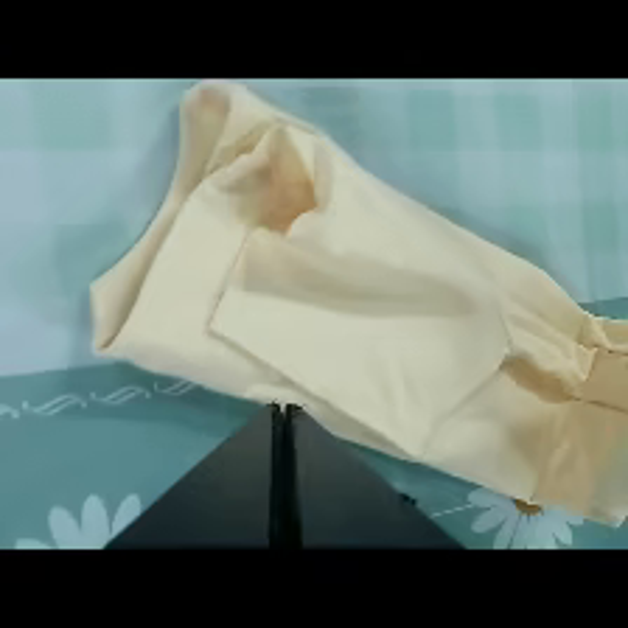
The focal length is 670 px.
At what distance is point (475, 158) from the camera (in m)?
0.468

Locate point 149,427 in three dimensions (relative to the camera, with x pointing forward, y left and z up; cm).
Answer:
(37.8, 8.0, -5.8)

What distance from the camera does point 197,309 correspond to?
373 millimetres

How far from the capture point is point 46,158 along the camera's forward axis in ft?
1.139

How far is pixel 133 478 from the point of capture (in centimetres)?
37.5

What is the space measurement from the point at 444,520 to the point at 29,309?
306mm

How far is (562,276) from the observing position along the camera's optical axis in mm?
510

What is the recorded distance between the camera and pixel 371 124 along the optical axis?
1.410ft

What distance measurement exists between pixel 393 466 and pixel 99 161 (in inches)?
10.45

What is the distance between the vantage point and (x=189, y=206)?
0.375 m

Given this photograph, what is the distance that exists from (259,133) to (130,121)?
0.237 ft

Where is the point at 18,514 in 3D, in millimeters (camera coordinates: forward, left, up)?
(348, 142, -98)

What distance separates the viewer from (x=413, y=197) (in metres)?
0.449

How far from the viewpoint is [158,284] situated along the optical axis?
0.367 meters

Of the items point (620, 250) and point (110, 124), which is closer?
point (110, 124)

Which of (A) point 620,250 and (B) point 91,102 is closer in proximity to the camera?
(B) point 91,102

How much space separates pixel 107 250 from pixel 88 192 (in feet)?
0.106

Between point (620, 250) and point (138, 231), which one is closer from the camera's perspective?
point (138, 231)

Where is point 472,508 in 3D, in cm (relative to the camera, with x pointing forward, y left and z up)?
(47.9, -12.8, -13.1)

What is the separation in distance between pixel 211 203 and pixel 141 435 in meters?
0.136
